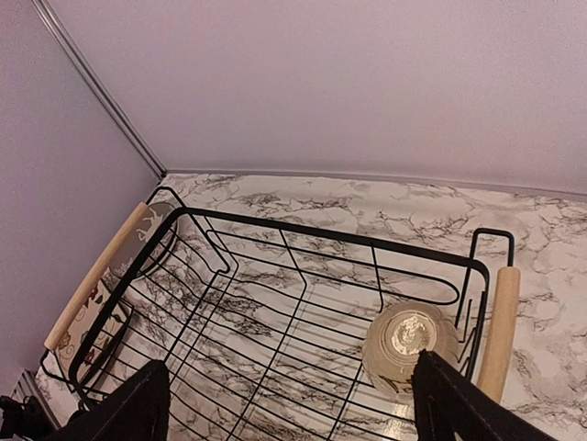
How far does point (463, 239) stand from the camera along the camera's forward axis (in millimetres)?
419

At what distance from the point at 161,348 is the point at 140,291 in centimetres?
16.2

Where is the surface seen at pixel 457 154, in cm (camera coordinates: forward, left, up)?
(46.1, -28.1, 10.3)

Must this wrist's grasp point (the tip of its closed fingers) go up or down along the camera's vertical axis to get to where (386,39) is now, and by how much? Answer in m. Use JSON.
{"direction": "up", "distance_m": 0.294}

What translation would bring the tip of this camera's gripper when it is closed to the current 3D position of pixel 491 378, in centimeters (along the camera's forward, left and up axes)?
(5.2, -12.3, -4.5)

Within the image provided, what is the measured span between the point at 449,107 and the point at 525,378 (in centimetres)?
37.9

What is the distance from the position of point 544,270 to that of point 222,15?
2.033 ft

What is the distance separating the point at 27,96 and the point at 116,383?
693mm

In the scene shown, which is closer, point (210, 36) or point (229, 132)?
point (210, 36)

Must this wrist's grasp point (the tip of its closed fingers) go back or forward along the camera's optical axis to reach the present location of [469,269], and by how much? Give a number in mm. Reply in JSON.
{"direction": "forward", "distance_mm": 165}

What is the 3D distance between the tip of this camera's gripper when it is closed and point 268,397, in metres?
0.342

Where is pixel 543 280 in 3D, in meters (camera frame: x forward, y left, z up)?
(0.324, -0.349, -0.085)

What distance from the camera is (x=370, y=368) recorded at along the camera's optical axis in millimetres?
299

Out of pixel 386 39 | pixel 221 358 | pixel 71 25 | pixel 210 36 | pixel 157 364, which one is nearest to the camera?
pixel 157 364

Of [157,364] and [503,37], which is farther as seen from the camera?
[503,37]

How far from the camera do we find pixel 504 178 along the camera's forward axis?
44.2 cm

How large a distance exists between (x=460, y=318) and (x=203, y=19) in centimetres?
60.1

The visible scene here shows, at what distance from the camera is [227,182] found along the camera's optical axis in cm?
73.6

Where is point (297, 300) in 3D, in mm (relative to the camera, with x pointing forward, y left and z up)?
(464, -17, -124)

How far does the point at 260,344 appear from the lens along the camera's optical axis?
42.9 cm

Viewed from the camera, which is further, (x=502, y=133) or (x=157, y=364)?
(x=502, y=133)

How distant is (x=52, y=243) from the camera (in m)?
0.670

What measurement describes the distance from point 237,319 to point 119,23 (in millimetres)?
636

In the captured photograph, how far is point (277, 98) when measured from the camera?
54.2 centimetres

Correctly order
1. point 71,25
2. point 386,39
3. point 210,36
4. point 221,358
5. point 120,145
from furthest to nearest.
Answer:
point 120,145 → point 71,25 → point 210,36 → point 221,358 → point 386,39

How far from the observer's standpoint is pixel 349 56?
41.5cm

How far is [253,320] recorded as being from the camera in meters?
0.461
